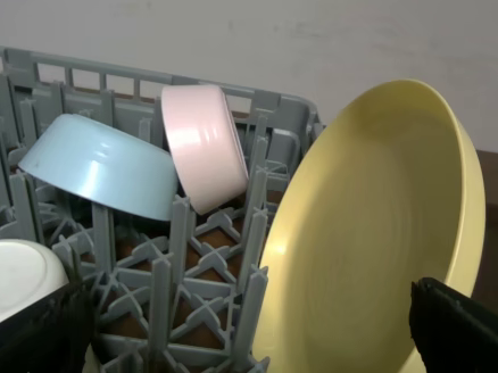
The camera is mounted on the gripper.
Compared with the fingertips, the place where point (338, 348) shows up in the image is lower.
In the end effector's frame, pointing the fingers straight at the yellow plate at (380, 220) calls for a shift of 7.3 cm right and 4.2 cm down.
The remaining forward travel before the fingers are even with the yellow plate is 10.0 cm.
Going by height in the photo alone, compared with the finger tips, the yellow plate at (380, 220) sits higher.
